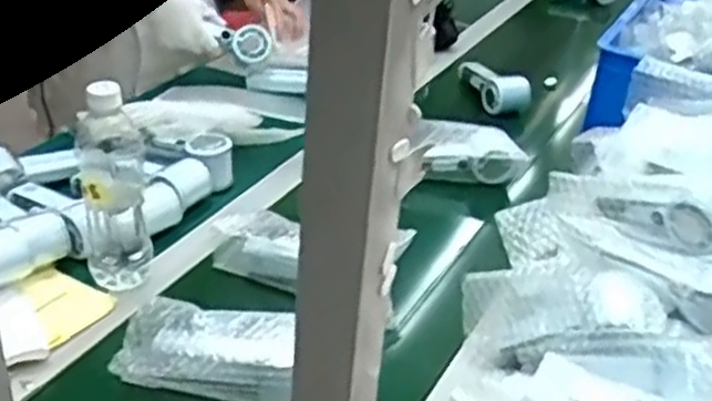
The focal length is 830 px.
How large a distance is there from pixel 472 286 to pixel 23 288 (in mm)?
458

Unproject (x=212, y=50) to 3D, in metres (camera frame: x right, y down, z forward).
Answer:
(-0.219, -0.229, 1.267)

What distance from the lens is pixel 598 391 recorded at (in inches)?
26.12

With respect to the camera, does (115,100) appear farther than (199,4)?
No

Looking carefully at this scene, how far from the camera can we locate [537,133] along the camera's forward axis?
7.509 feet

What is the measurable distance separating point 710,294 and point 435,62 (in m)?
0.85

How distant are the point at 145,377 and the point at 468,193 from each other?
56.3 centimetres

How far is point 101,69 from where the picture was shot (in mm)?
1258

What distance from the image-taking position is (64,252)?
88.7 cm

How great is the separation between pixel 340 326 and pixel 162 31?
89.2cm

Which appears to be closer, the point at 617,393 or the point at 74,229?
the point at 617,393

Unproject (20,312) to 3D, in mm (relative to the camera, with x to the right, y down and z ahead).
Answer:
(-311, 104, 773)

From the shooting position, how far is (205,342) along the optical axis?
28.84 inches

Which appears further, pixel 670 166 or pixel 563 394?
pixel 670 166

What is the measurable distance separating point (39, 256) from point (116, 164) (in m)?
0.12

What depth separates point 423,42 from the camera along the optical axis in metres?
1.45

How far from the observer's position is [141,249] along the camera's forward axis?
0.86m

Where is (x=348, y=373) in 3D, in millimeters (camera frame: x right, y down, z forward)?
(-4, 93, 443)

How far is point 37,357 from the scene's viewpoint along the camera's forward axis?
755mm

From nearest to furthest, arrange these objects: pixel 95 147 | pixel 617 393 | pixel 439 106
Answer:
pixel 617 393
pixel 95 147
pixel 439 106

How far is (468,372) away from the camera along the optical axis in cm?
81.8

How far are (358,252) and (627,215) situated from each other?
1.541 feet

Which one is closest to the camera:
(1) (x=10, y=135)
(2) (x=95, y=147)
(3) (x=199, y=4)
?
(2) (x=95, y=147)
